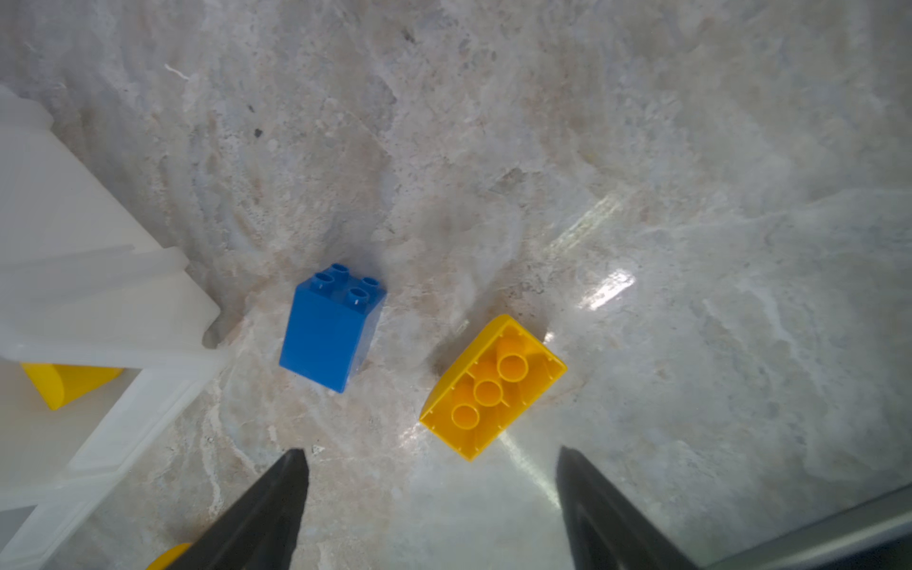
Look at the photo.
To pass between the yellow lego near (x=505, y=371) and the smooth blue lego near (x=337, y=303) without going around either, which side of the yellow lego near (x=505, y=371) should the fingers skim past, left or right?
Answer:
left
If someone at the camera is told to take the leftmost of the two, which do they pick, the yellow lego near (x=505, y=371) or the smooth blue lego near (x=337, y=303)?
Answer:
the smooth blue lego
